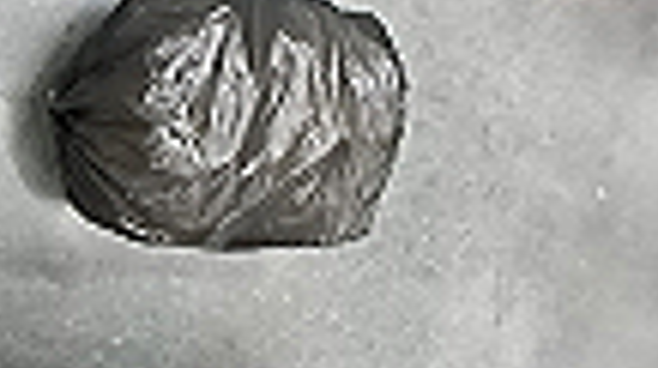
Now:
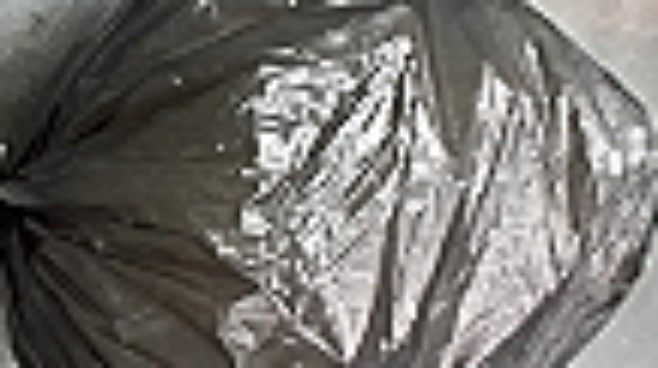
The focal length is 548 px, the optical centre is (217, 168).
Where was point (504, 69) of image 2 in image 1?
[294, 34]
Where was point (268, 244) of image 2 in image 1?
[156, 109]
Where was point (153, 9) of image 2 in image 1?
[118, 17]
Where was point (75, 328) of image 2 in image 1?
[88, 158]
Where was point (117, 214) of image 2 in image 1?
[103, 105]
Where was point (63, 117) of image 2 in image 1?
[80, 70]
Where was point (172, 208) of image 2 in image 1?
[121, 98]
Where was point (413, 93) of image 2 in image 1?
[233, 47]
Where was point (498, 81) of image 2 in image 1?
[288, 40]
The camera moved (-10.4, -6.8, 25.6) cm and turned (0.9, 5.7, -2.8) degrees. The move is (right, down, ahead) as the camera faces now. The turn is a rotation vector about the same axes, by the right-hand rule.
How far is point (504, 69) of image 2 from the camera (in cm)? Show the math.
Same point in image 1: (294, 34)
Lens distortion: small
Corrected for the turn = (294, 34) rotated by (-0.9, -5.7, 2.8) degrees = (245, 47)
Disparity in x = 245 - 504 = -259 px
Pixels from centre = 245 - 217 = 28 px
Depth = (focal length * move right - pixels from centre * move ahead) / disparity = (548 * (-10.4) - 28 * 25.6) / (-259) = (-5699.2 - 716.8) / (-259) = -6416 / (-259) = 24.8 cm
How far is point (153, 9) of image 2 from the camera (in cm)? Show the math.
Same point in image 1: (118, 17)
Lens distortion: small
Corrected for the turn = (118, 17) rotated by (-0.9, -5.7, 2.8) degrees = (69, 17)
Disparity in x = 69 - 153 = -84 px
Pixels from centre = 69 - 217 = -148 px
Depth = (focal length * move right - pixels from centre * move ahead) / disparity = (548 * (-10.4) - (-148) * 25.6) / (-84) = (-5699.2 - (-3788.8)) / (-84) = -1910.4 / (-84) = 22.7 cm
